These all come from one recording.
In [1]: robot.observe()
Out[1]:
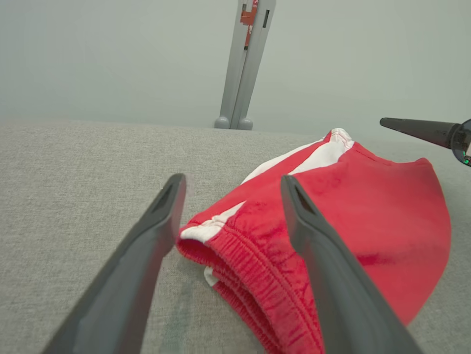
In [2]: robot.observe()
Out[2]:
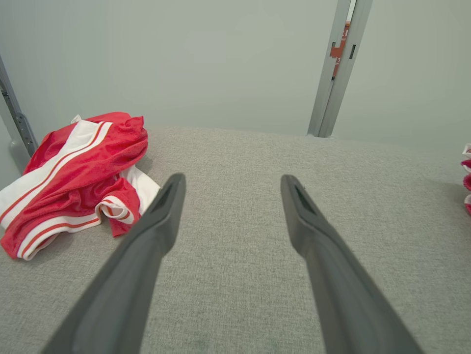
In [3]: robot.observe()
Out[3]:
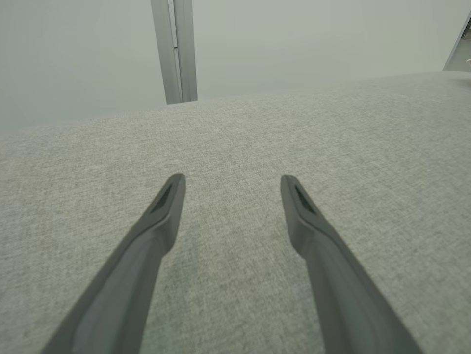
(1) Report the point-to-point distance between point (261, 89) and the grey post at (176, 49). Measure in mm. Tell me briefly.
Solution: Somewhere around 240 millimeters.
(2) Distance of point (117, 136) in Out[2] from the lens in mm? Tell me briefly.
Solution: 281 millimeters.
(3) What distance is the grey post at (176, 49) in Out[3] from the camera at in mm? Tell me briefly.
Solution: 499 millimeters.
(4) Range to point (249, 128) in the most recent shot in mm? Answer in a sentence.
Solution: It's about 206 millimeters away.
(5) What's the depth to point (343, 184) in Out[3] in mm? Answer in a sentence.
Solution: It's roughly 151 millimeters from the lens.
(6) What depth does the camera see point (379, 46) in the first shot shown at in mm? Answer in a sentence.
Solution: It's roughly 605 millimeters from the lens.
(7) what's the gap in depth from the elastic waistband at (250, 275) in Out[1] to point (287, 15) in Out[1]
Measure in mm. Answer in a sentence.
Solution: Depth difference is 386 millimeters.
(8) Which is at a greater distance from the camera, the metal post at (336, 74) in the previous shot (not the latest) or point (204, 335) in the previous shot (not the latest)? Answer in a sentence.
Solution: The metal post at (336, 74) in the previous shot (not the latest) lies farther out.
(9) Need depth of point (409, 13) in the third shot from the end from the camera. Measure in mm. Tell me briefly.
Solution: Around 564 millimeters.
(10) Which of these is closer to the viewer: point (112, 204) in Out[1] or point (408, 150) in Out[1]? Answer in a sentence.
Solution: That's point (112, 204) in Out[1].
